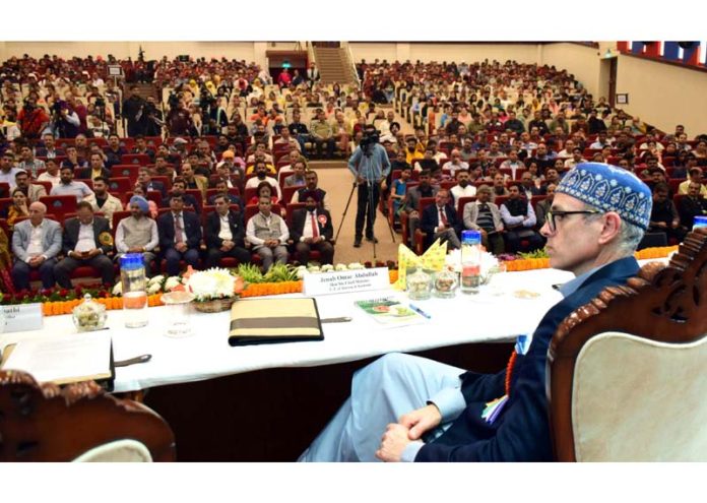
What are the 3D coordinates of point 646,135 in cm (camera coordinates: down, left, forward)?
(-199, -503, 1170)

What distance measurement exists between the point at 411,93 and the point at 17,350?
50.4 feet

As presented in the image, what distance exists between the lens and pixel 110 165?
29.0 feet

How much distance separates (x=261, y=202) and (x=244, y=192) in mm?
1660

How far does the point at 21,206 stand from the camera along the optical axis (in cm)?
616

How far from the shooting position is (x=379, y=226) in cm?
829

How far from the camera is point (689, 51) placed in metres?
13.1

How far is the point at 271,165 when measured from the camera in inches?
336

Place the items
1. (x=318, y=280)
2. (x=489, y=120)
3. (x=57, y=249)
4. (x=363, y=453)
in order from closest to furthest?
1. (x=363, y=453)
2. (x=318, y=280)
3. (x=57, y=249)
4. (x=489, y=120)

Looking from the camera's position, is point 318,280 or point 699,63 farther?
point 699,63

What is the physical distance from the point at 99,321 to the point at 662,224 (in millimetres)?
5786

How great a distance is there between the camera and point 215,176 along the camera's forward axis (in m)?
7.42

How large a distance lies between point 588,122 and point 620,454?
13.0 m

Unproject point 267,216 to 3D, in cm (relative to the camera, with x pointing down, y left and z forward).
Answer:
(-30, 75, 595)

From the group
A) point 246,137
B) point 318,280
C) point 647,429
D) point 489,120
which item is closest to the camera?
point 647,429

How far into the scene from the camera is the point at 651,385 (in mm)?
1165

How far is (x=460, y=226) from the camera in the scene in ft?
21.5

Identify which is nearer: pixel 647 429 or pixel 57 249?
pixel 647 429

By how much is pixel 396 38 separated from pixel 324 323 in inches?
61.3

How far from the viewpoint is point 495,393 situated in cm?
189

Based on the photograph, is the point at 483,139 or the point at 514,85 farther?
the point at 514,85

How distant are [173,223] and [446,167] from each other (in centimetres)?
409

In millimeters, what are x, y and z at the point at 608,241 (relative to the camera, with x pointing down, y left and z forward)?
(-24, -614, 1639)
